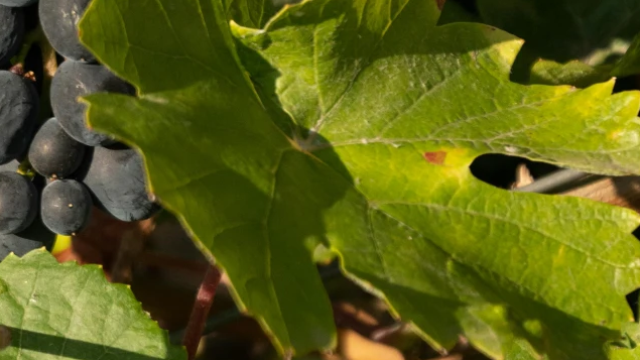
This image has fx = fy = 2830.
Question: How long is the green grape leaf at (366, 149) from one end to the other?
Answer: 0.103 metres.

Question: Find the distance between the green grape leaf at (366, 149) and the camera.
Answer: 0.482 metres.

